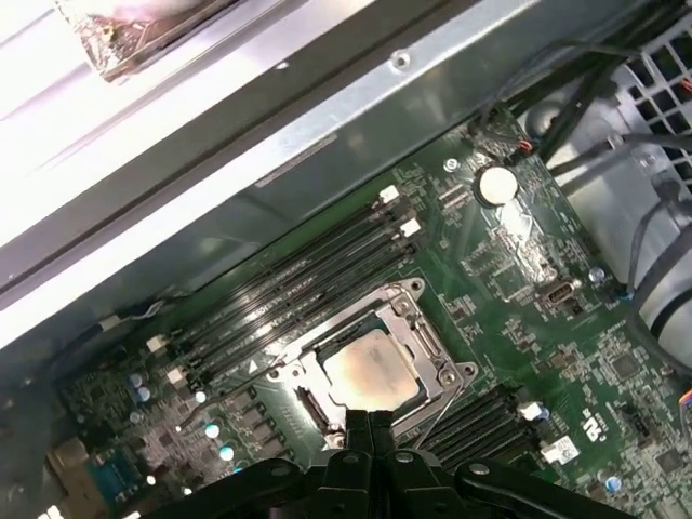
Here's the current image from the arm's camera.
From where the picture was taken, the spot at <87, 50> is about 26.4 centimeters away.
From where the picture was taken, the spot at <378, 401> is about 23.3 centimeters away.
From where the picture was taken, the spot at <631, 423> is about 23.4 centimeters away.
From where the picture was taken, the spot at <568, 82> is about 24.8 centimeters away.
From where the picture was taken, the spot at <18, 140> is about 26.7 centimeters away.
